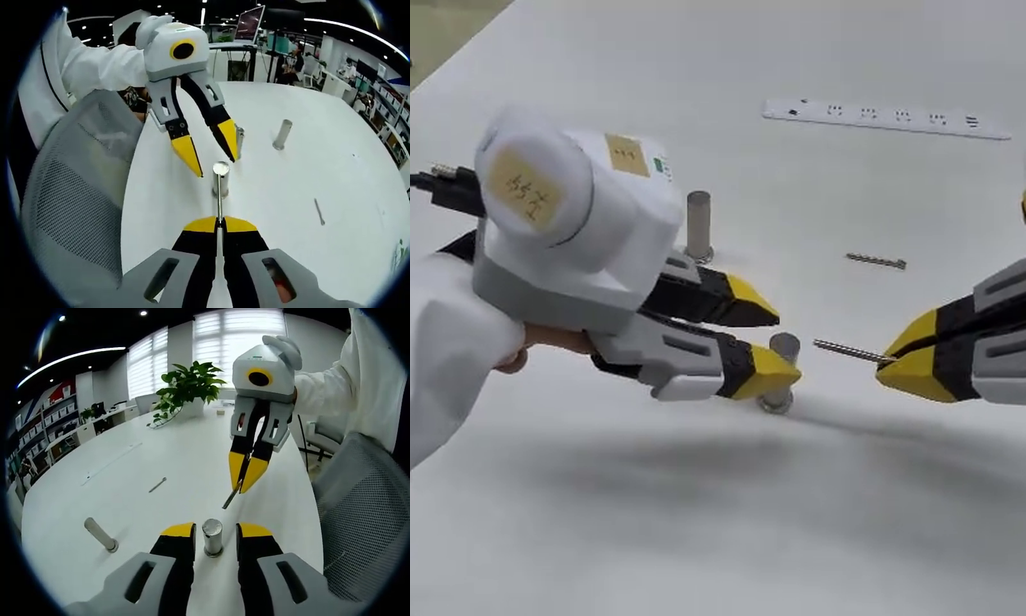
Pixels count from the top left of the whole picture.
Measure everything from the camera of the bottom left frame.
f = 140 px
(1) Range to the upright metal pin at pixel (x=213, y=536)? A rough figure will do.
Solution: 118mm
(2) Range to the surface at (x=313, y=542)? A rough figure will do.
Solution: 141mm
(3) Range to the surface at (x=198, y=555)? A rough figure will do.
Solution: 150mm
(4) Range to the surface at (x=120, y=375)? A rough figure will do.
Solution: 2860mm
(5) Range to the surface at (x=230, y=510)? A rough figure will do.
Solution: 216mm
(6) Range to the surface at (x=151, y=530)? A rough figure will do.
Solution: 180mm
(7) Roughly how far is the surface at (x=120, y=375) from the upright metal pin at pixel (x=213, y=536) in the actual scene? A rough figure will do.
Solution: 5007mm
